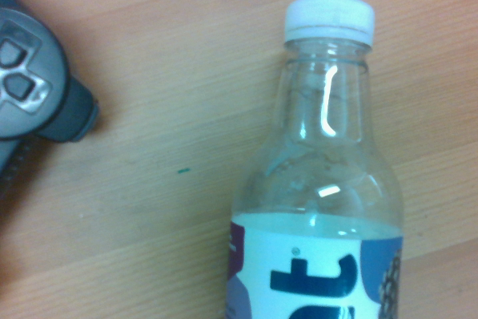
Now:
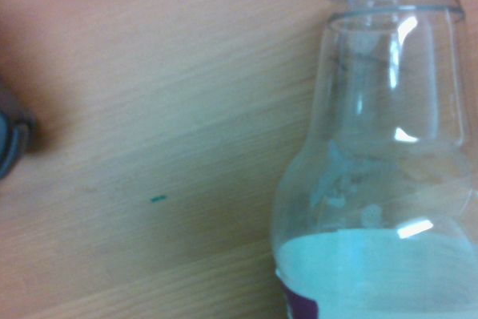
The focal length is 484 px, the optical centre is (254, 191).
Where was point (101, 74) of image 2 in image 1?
[148, 77]
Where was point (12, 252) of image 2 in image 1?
[65, 209]
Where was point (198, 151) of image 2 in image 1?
[216, 137]
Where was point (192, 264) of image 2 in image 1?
[206, 224]
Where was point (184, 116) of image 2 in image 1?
[207, 111]
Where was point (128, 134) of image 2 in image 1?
[164, 121]
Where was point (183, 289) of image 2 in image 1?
[198, 244]
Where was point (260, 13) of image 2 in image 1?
[265, 41]
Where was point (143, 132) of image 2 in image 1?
[176, 121]
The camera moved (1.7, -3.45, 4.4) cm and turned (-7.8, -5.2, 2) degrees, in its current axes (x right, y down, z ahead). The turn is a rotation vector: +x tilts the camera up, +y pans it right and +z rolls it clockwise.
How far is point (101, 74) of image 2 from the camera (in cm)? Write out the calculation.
Match in image 1: (148, 77)
Lens distortion: small
Corrected for the turn = (148, 77) rotated by (7.8, 5.2, -2) degrees = (185, 10)
Disparity in x = 185 − 101 = 84 px
Pixels from centre = 185 − 254 = -69 px
Depth = (focal length × move right − pixels from centre × move ahead) / disparity = (484 × 1.7 − (-69) × 4.4) / 84 = (822.8 − (-303.6)) / 84 = 1126.4 / 84 = 13.4 cm
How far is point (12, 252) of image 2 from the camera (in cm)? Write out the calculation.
Match in image 1: (65, 209)
Lens distortion: small
Corrected for the turn = (65, 209) rotated by (7.8, 5.2, -2) degrees = (113, 149)
Disparity in y = 149 − 252 = -103 px
Pixels from centre = 149 − 191 = -42 px
Depth = (focal length × move down − pixels from centre × move ahead) / disparity = (484 × (-3.45) − (-42) × 4.4) / (-103) = (-1669.8 − (-184.8)) / (-103) = -1485 / (-103) = 14.4 cm
